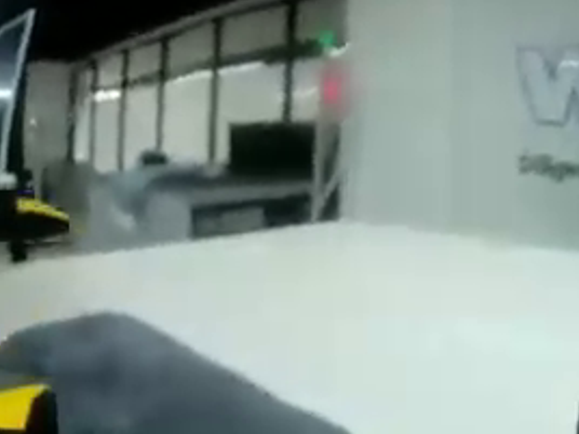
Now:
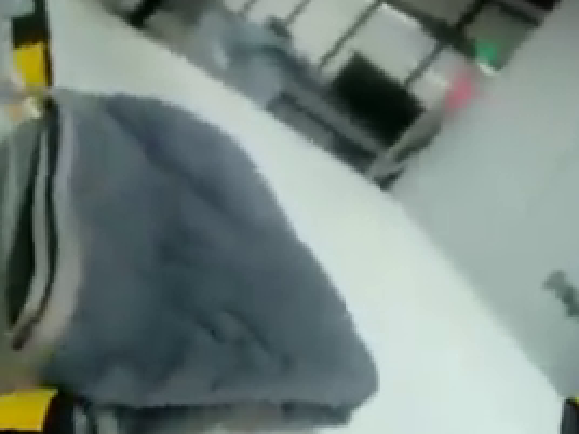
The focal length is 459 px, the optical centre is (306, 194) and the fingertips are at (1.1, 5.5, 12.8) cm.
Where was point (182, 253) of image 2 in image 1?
out of view
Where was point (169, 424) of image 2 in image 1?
out of view
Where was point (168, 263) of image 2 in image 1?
out of view
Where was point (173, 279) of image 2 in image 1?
out of view
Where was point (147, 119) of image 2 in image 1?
[28, 351]
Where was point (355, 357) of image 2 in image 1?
[311, 432]
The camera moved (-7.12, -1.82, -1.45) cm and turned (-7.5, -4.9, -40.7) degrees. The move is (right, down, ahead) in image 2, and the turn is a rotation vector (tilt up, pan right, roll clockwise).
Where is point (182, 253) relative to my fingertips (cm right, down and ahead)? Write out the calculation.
Same point in image 1: out of view, so can't triangulate
Estimated depth ≈ 17.1 cm
Right of the camera ≈ -4.8 cm
Down from the camera ≈ 2.3 cm
Offset = (right, down, depth) - fingertips = (-4.8, 2.3, 17.1) - (1.1, 5.5, 12.8) = (-5.9, -3.2, 4.3) cm
Would the fingertips close on that exact spot? no
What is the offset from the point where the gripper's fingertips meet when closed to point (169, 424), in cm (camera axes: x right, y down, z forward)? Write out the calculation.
Same point in image 1: out of view, so can't triangulate
Estimated depth ≈ 13.9 cm
Right of the camera ≈ -4.7 cm
Down from the camera ≈ 8.0 cm
Offset = (right, down, depth) - fingertips = (-4.7, 8.0, 13.9) - (1.1, 5.5, 12.8) = (-5.8, 2.5, 1.1) cm
Would the fingertips close on that exact spot? no
